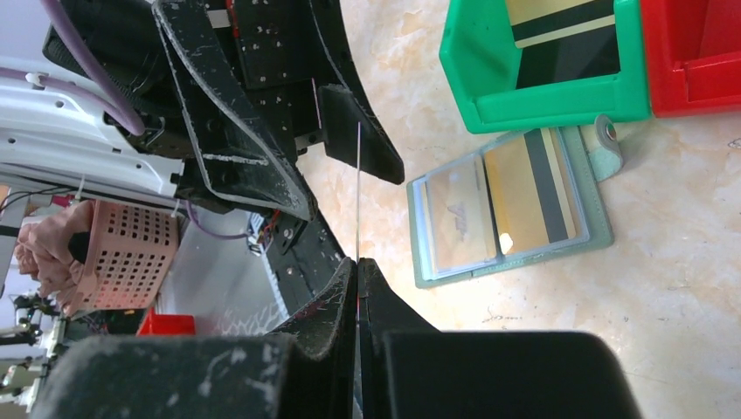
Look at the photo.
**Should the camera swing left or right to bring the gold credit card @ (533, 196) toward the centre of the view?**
Right.

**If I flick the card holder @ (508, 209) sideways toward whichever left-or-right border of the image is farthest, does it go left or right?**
Left.

